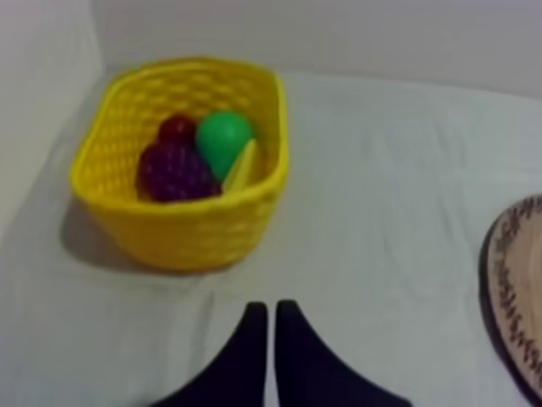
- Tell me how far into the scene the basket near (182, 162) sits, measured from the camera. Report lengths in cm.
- 42.0 centimeters
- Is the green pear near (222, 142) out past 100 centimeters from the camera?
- No
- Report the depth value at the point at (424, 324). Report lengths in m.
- 0.345 meters
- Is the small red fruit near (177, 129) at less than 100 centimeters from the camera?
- Yes
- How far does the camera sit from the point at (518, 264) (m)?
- 0.368 meters
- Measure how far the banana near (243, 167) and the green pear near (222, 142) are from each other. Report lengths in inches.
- 1.4 inches
